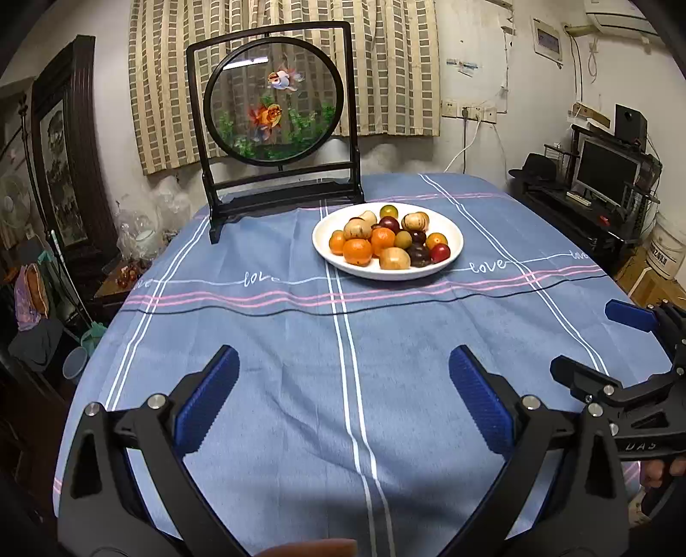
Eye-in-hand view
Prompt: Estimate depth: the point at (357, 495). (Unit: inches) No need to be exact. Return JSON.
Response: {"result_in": 6}

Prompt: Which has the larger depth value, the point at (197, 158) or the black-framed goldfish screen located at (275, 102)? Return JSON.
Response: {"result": "point at (197, 158)"}

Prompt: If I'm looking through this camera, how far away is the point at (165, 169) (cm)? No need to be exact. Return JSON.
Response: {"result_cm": 97}

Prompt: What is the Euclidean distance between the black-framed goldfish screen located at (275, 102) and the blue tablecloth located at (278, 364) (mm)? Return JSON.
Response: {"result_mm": 500}

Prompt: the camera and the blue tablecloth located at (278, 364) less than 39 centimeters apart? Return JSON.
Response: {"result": true}

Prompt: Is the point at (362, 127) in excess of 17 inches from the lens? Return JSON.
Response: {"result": true}

